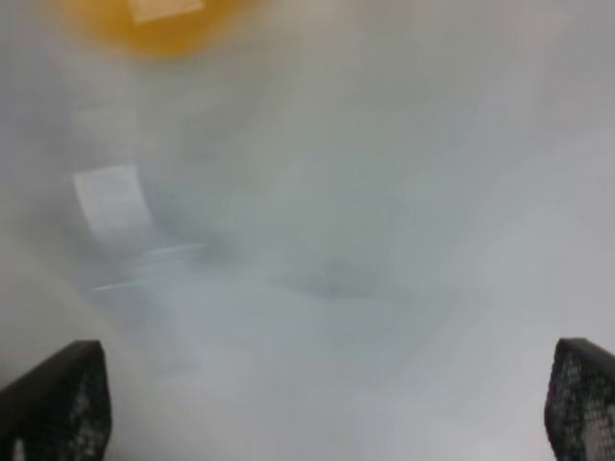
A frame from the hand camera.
Find the depth of the point at [360, 189].
[1] 4.1 inches [2] 8.1 inches [3] 16.0 inches [4] 31.7 inches
Answer: 2
Depth reading at the point at [82, 381]?
[1] 4.6 inches [2] 2.3 inches
Answer: 1
In this photo, does the point at [236, 358] lie less than 22 inches from the point the shot was taken from?
[1] Yes [2] No
Answer: 1
What depth does the camera see the point at [317, 102] at?
[1] 1.8 inches [2] 3.0 inches [3] 7.9 inches [4] 4.8 inches
Answer: 3
Which one is more distant from the lens: the point at [164, 105] or the point at [214, 323]?
[1] the point at [164, 105] [2] the point at [214, 323]
Answer: 2
The point at [165, 105] closer than 4.5 inches to the lens?
[1] Yes [2] No
Answer: 2
Report the point-to-point distance between the point at [317, 102] and the point at [164, 105].
[1] 2.7 inches [2] 1.5 inches
Answer: 1
